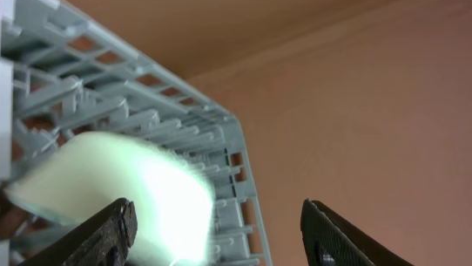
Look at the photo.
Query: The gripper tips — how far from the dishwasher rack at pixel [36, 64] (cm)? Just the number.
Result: 25.3
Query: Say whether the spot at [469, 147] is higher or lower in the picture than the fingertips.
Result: higher
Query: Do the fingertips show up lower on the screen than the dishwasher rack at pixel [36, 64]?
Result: yes
